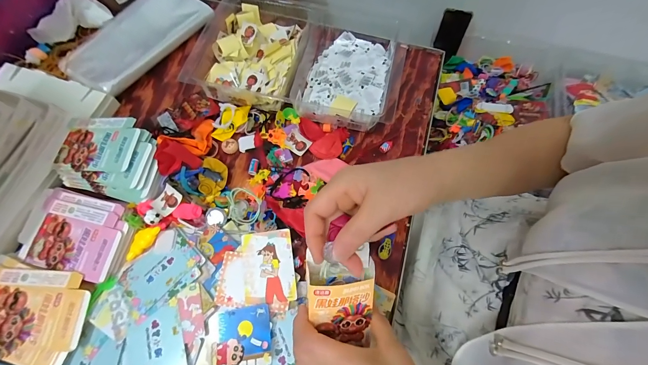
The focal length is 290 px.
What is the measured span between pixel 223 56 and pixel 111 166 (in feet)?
0.779

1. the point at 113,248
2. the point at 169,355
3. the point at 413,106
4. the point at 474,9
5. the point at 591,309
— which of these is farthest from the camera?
the point at 474,9

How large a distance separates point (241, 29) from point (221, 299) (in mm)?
422

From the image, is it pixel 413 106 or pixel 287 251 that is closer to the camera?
pixel 287 251

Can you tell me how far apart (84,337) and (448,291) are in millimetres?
444

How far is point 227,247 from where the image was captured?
367 millimetres

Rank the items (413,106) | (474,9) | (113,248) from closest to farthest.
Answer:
(113,248) < (413,106) < (474,9)

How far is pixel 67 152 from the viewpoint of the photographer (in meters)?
0.391

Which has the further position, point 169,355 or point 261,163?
point 261,163

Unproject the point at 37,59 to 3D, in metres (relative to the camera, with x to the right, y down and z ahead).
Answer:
(-0.499, -0.214, 0.496)

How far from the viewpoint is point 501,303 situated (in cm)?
31.9

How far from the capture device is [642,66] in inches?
29.44

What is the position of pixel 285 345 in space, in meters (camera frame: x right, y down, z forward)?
(-0.045, 0.188, 0.329)

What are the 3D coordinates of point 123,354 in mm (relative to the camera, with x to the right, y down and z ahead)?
(-225, 192, 320)

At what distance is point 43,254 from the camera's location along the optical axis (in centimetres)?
36.0

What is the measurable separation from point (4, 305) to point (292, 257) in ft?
1.108

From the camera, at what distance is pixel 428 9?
2.536ft

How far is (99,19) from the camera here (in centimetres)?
51.6

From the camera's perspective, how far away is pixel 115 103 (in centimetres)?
45.9

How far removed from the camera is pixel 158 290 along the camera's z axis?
34.1 cm

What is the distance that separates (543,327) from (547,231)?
81 millimetres

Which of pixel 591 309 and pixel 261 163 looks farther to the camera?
pixel 261 163

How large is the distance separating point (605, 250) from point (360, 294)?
19.0 cm
